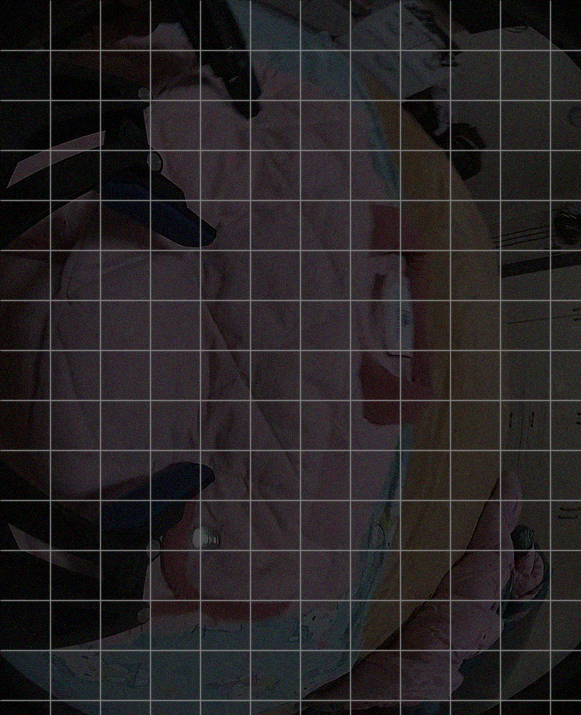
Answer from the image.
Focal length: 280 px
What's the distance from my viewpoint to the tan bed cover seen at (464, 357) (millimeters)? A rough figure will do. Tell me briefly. Maybe 497 millimeters.
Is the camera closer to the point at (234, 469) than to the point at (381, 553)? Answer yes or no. Yes
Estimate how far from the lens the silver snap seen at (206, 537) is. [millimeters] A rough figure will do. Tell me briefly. 96 millimeters or so.
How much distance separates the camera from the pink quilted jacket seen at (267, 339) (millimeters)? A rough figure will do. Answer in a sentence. I'd estimate 121 millimeters.
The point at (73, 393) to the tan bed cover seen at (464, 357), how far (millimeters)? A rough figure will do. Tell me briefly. Around 618 millimeters, point to point.
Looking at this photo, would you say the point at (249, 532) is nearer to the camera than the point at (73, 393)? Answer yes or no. No
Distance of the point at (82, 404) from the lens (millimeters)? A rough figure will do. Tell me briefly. Somewhere near 78 millimeters.
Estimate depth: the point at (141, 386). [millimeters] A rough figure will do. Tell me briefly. Maybe 90 millimeters.
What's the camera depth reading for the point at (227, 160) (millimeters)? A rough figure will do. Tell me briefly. Approximately 112 millimeters.
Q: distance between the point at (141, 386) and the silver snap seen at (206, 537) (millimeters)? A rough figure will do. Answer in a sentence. I'd say 70 millimeters.
